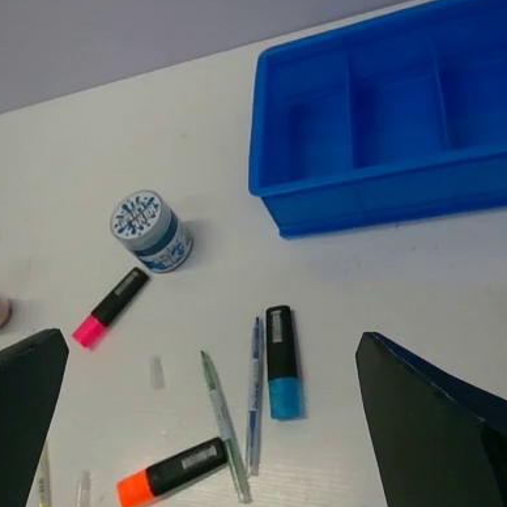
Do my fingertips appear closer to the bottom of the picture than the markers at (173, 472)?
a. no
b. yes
a.
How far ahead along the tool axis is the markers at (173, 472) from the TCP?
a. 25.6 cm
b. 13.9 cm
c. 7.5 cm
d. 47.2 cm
c.
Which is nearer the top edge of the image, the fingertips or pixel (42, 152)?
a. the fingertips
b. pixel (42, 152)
b.
